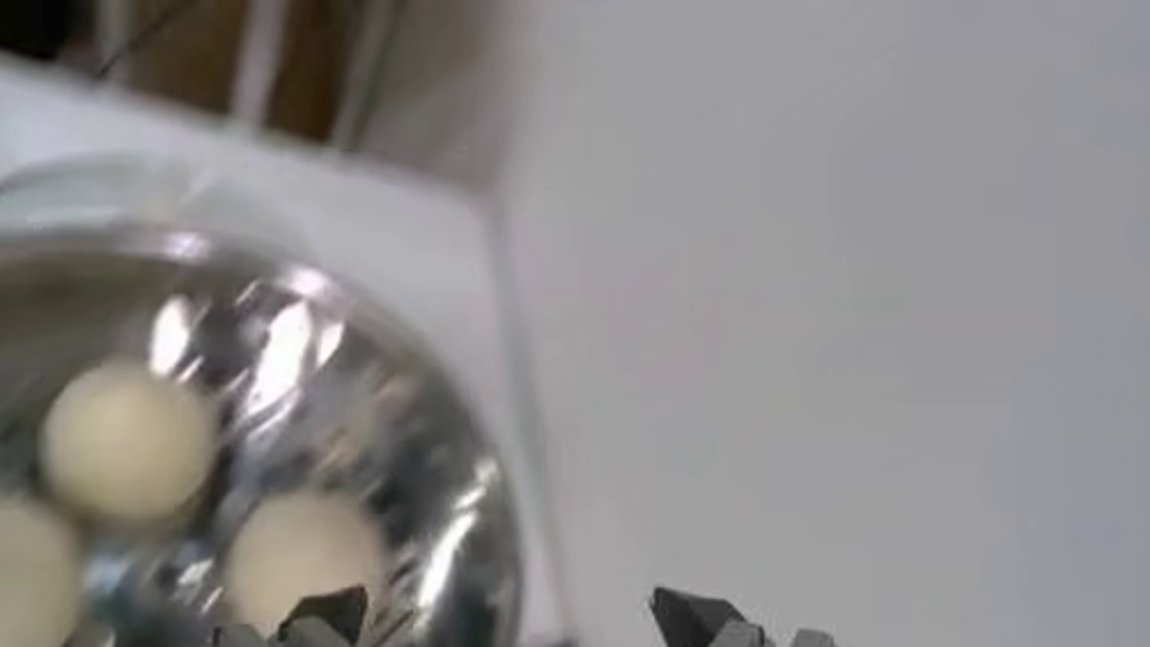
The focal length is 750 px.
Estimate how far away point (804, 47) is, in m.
0.462
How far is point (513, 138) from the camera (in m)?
0.867
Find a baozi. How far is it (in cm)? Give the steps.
Location: (131, 441)
Edges: (52, 408), (204, 484)
Apparent span = sqrt((204 - 52)^2 + (484 - 408)^2) = 170 px
True span ≈ 7.4 cm
Distance from the camera = focal length * true span / apparent span = 750 * 7.4 / 170 = 32.6 cm
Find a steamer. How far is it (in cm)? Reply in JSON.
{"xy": [400, 414], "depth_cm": 40.4}
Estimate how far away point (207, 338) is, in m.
0.416
